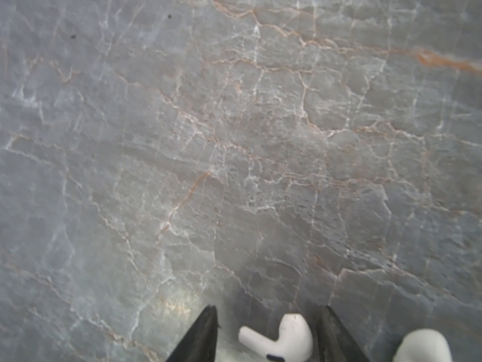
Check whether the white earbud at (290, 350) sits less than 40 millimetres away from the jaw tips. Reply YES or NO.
YES
